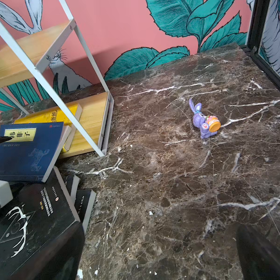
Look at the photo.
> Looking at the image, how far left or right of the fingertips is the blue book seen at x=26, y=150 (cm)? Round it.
30 cm to the left.
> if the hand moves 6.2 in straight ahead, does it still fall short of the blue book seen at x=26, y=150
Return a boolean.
True
